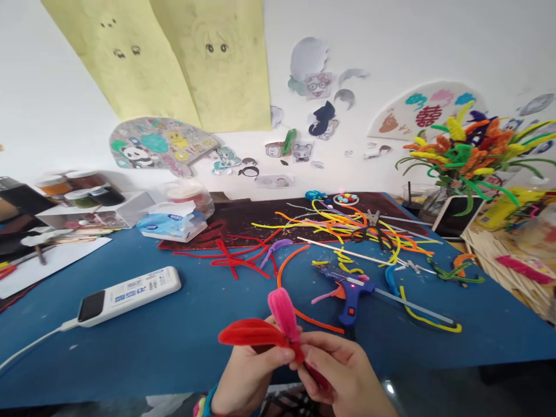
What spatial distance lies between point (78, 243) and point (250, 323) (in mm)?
668

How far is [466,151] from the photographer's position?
0.319 m

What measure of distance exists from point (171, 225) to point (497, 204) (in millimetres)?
937

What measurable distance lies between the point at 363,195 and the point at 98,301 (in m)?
0.780

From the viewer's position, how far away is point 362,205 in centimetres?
60.7

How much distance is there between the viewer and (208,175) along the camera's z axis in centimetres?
64.5

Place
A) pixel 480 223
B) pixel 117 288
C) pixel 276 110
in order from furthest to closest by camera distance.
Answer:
pixel 480 223 → pixel 276 110 → pixel 117 288

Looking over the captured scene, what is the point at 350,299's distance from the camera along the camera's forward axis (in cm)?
29.9

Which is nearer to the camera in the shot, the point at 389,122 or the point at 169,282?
the point at 169,282

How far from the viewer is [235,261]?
16.17 inches

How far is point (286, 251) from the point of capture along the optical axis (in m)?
0.438

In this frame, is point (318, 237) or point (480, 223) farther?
point (480, 223)

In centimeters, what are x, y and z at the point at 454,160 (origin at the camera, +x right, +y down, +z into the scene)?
(36.7, -13.2, 37.0)

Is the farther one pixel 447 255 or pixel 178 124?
pixel 178 124

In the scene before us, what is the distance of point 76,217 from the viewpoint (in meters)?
0.670

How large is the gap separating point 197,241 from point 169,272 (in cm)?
12.4

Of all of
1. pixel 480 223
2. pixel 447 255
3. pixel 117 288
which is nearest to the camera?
pixel 117 288

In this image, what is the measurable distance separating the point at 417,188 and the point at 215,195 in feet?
2.311

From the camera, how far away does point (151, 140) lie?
1.822 feet

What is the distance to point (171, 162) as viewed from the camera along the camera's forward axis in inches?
23.83

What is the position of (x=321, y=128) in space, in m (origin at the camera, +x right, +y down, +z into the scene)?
(0.127, -0.308, 0.543)

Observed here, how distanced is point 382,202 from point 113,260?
31.28 inches

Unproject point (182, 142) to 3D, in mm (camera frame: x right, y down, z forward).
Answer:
(-278, -255, 557)
